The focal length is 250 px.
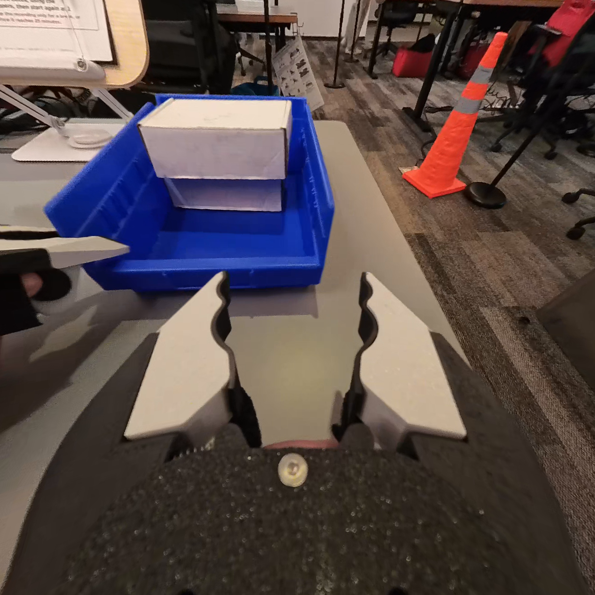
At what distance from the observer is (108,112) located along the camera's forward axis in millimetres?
1747

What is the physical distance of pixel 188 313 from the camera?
0.323 ft

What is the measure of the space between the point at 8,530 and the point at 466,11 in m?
2.92

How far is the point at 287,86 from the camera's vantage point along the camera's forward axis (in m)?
1.96

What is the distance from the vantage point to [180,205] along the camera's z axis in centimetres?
34.6

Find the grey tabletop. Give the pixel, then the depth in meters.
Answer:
[354,199], 0.386 meters

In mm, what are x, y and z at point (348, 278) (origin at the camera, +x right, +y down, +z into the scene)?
(59, -22, 285)

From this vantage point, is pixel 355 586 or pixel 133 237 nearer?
pixel 355 586

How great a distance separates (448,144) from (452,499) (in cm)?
184.9

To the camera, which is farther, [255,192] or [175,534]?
[255,192]

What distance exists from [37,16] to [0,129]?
0.29 meters

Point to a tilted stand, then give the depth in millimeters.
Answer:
(131, 46), 334 millimeters

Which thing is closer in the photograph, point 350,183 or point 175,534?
point 175,534

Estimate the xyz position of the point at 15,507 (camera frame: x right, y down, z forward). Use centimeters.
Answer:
(-17.8, 13.3, 15.8)

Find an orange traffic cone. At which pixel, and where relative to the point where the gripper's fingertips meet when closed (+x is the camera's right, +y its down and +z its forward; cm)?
[457,135], offset (88.6, -88.4, 123.2)

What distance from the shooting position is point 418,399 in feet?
0.22

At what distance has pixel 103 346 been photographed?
0.742ft

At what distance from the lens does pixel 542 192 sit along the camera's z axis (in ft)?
5.41

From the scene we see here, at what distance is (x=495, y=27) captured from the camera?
237.5 cm

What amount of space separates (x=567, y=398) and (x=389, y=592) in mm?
1235
